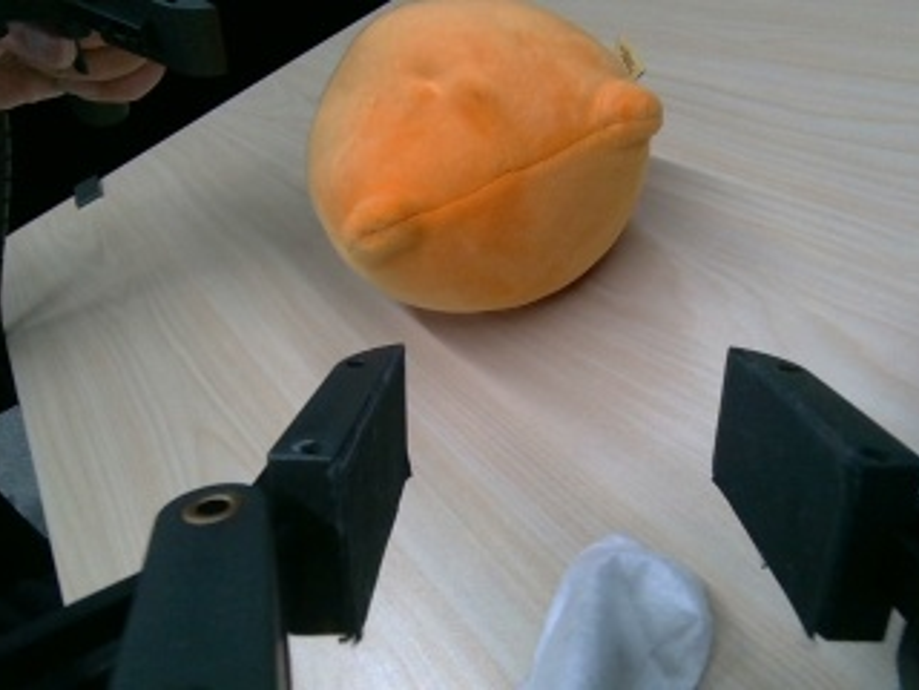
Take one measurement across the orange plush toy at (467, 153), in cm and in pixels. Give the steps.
True size ≈ 11.6 cm
Endpoints: (329, 84), (621, 230)
Size in pixels = √((621 - 329)² + (230 - 84)²) = 326 px
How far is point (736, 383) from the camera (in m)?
0.10
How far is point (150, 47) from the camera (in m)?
0.20
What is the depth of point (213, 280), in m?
0.35
